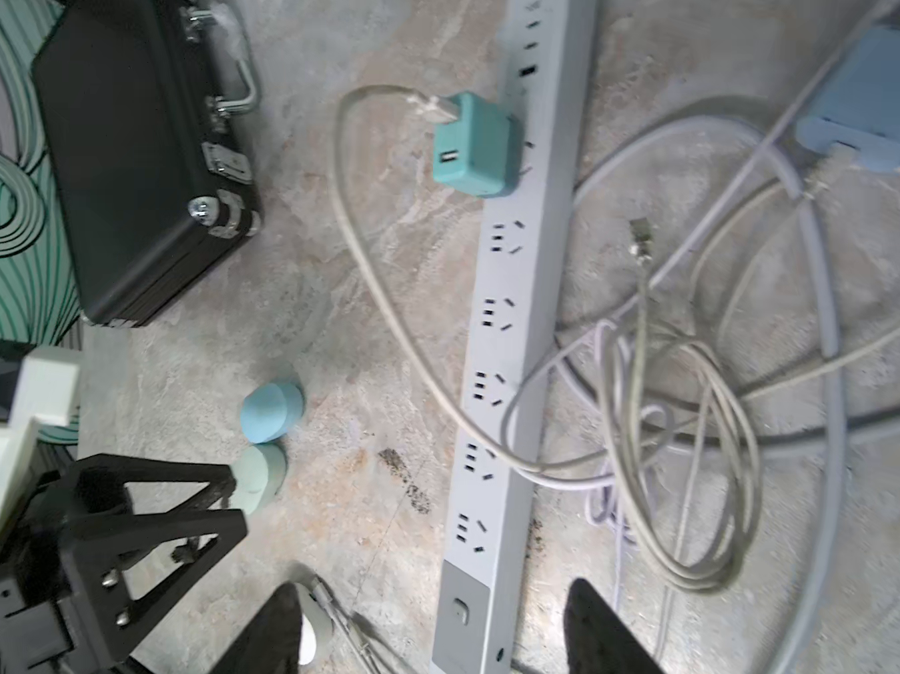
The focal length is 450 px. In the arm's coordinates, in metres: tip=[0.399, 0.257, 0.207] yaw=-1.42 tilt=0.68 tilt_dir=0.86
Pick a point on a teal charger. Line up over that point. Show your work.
Teal charger: pixel (476, 145)
Going straight down, the gripper lands at: (581, 449)
Gap right in the image ≈ -0.038 m
Gap up in the image ≈ 0.154 m
Image right, in the arm's axes = (cos(yaw), sin(yaw)) = (cos(-1.42), sin(-1.42)) = (0.150, -0.989)
Image up, in the arm's axes = (-sin(yaw), cos(yaw)) = (0.989, 0.150)
Move = gap right × image right + gap up × image up = -0.038 × (0.150, -0.989) + 0.154 × (0.989, 0.150) = (0.147, 0.061) m
Target = tip + move = (0.399, 0.257) + (0.147, 0.061) = (0.546, 0.318) m
Length of the move = √(0.147² + 0.061²) = 0.159 m
Lined up before the move (within 0.02 m)? 0.159 ≥ 0.02, so no
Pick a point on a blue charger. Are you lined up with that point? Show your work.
Blue charger: pixel (886, 96)
Going straight down, the gripper lands at: (581, 449)
Gap right in the image ≈ 0.134 m
Gap up in the image ≈ 0.160 m
Image right, in the arm's axes = (cos(yaw), sin(yaw)) = (cos(-1.42), sin(-1.42)) = (0.150, -0.989)
Image up, in the arm's axes = (-sin(yaw), cos(yaw)) = (0.989, 0.150)
Move = gap right × image right + gap up × image up = 0.134 × (0.150, -0.989) + 0.160 × (0.989, 0.150) = (0.178, -0.109) m
Target = tip + move = (0.399, 0.257) + (0.178, -0.109) = (0.577, 0.148) m
Length of the move = √(0.178² + (-0.109)²) = 0.209 m
Lined up (within 0.02 m)? 0.209 ≥ 0.02, so no
